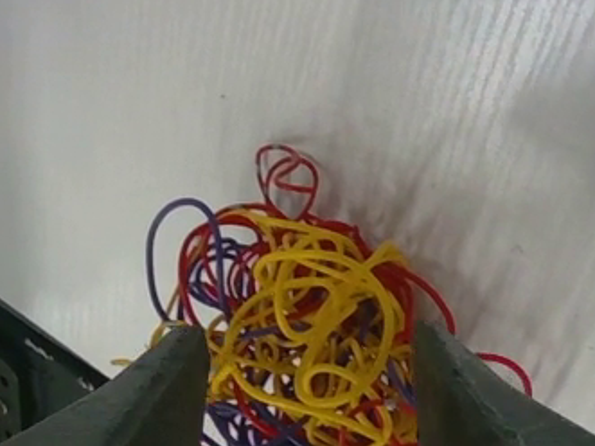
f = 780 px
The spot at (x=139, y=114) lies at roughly 25.6 centimetres from the camera.
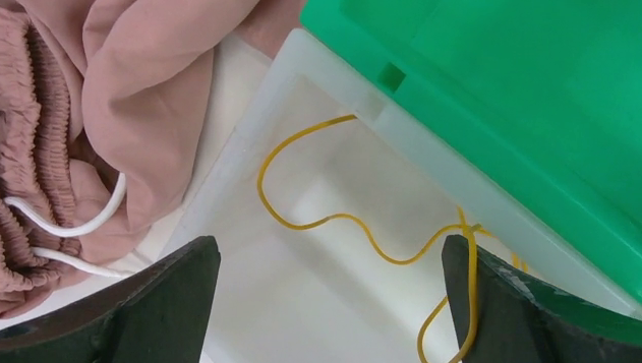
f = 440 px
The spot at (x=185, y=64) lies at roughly 19.8 centimetres from the camera.
